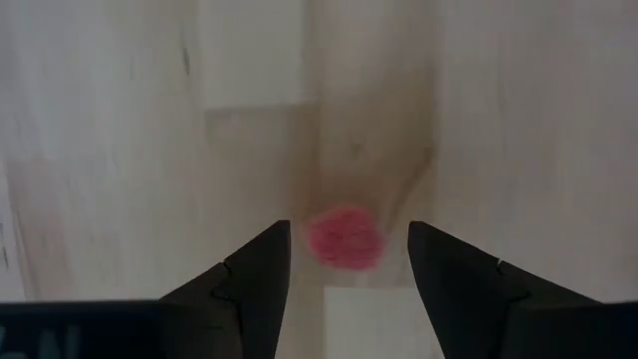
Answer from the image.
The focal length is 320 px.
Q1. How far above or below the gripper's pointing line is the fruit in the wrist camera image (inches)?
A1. 0.4 down

